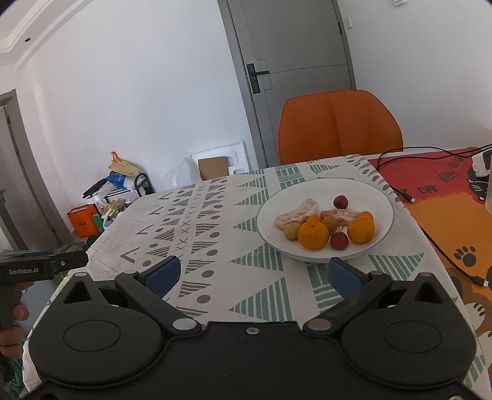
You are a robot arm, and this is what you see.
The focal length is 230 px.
Of the white plate @ (364, 198) and the small round orange fruit @ (313, 235), the one with the larger depth is the white plate.
The small round orange fruit @ (313, 235) measures 1.6 inches across.
